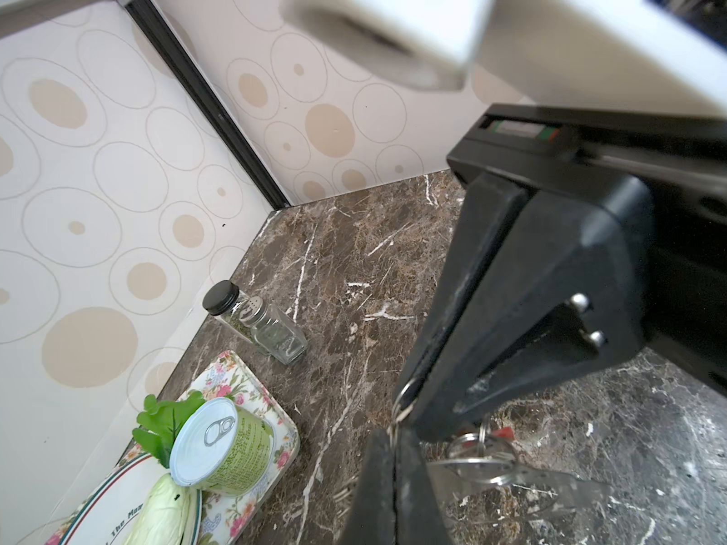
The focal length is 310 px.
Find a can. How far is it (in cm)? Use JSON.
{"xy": [221, 460], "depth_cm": 27.8}
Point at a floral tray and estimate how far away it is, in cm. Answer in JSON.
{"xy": [227, 379], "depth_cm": 42.5}
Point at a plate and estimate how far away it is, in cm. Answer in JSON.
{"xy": [102, 523], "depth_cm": 33.9}
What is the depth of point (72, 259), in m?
0.42
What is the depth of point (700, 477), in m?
0.21
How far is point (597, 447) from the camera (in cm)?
23.5
